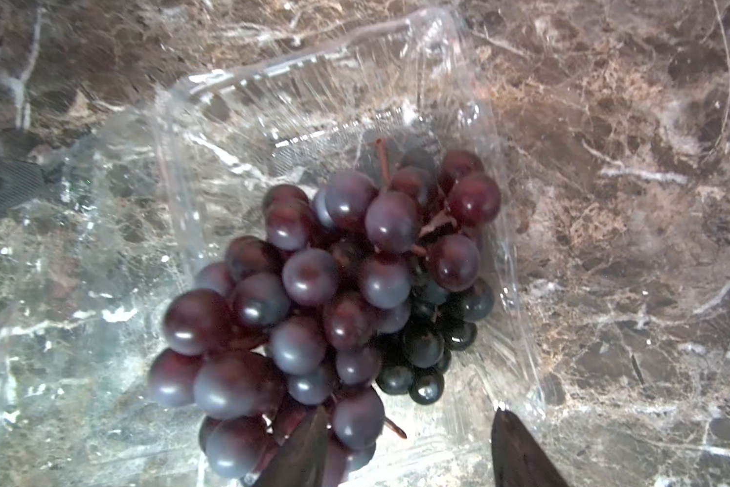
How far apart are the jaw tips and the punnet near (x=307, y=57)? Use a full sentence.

The distance from the fingertips to the punnet near (x=307, y=57) is 19.1 centimetres.

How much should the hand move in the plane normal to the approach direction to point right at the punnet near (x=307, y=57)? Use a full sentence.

The in-plane displacement from the gripper axis to the punnet near (x=307, y=57) amounts to 6.0 centimetres to the left and 9.0 centimetres up.

